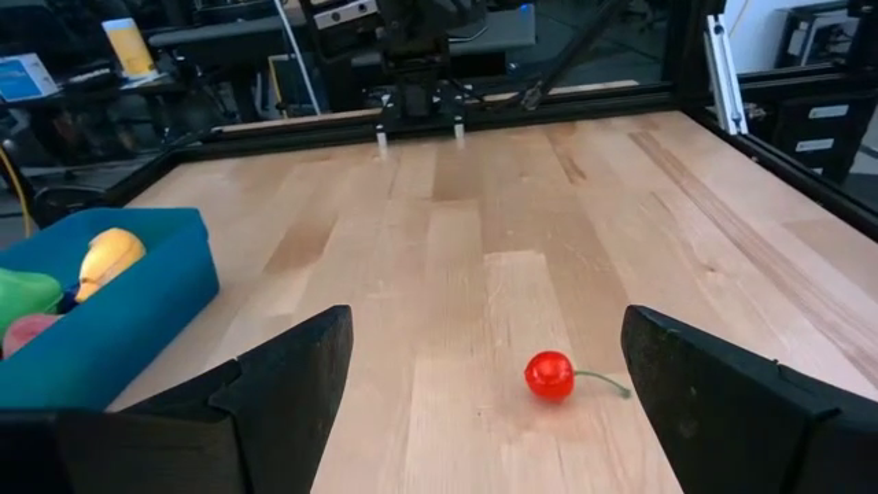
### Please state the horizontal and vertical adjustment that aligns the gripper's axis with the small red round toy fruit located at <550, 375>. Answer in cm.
4.4 centimetres right, then 8.1 centimetres down

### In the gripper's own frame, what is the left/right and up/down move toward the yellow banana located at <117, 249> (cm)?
24.9 centimetres left, then 5.3 centimetres down

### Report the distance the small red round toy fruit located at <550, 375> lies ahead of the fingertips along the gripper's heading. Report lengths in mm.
approximately 95 millimetres

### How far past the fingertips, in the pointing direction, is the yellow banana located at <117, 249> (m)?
approximately 0.205 metres

